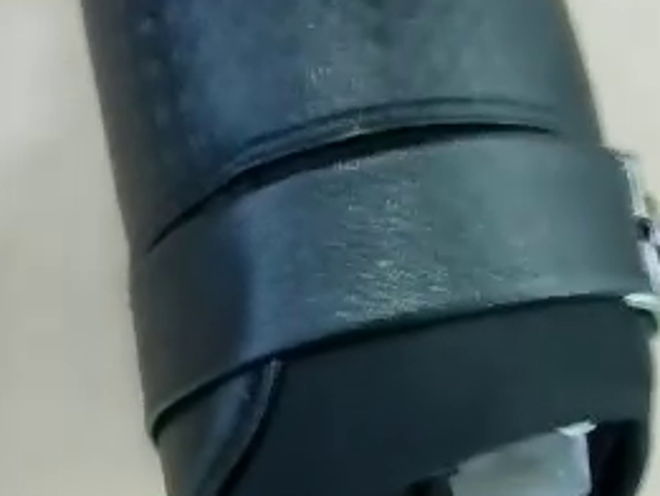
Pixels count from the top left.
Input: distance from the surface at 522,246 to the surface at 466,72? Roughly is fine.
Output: The real-world distance between the surface at 522,246 and the surface at 466,72 is approximately 1 in.
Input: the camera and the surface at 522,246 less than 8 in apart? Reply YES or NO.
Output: YES
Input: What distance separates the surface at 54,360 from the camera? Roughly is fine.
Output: The camera sees the surface at 54,360 at a depth of 11 in.
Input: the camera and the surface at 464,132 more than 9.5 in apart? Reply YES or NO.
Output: NO
